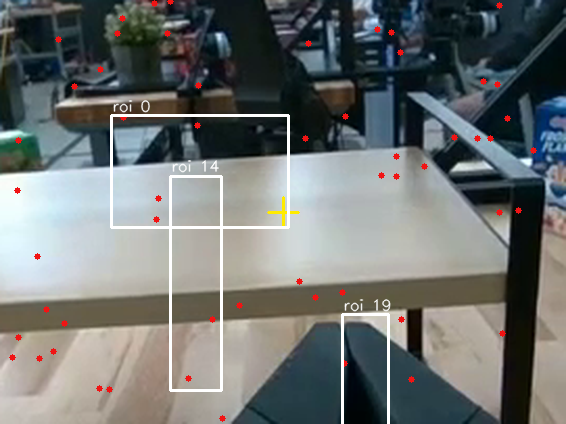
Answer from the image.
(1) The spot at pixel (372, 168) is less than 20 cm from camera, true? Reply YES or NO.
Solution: NO
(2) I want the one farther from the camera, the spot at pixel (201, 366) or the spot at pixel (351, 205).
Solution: the spot at pixel (201, 366)
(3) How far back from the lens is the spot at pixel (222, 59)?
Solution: 193.6 cm
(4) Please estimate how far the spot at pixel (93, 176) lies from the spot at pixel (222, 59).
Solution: 156.8 cm
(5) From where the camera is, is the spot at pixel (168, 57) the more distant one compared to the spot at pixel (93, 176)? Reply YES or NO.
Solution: YES
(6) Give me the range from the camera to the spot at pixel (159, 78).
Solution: 213.4 cm
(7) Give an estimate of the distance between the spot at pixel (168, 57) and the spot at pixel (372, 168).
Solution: 189.7 cm
